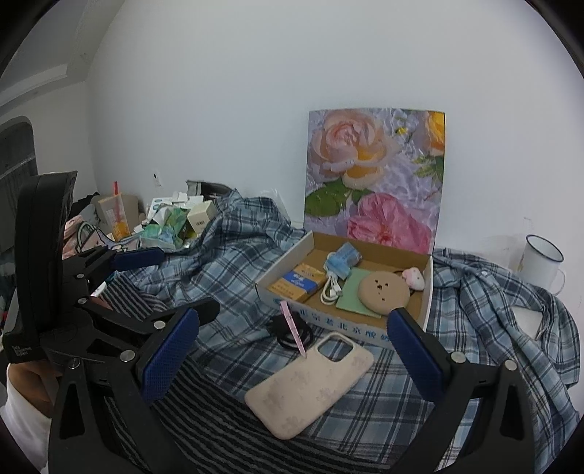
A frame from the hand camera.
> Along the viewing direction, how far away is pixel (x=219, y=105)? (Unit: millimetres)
The camera is 581 millimetres from pixel (x=219, y=105).
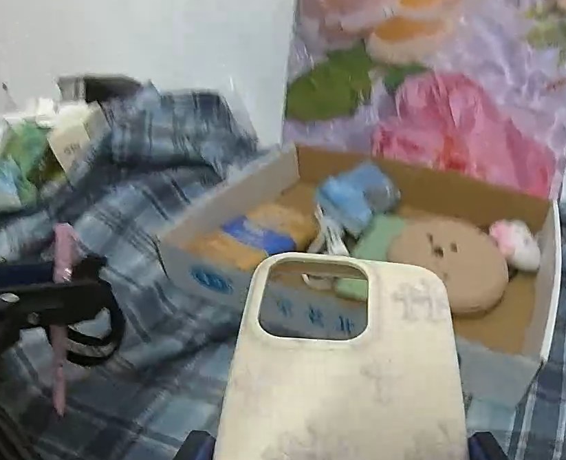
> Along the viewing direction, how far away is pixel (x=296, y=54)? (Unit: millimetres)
The camera is 445 millimetres from pixel (x=296, y=54).
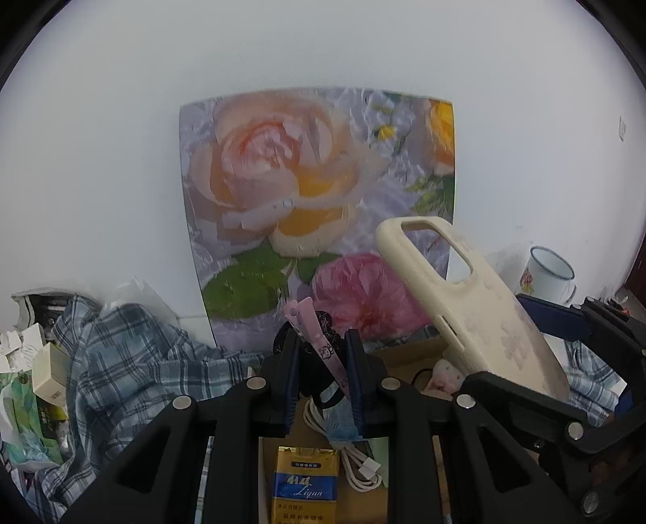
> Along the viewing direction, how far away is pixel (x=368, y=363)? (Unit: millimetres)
The camera is 92 millimetres from pixel (x=368, y=363).
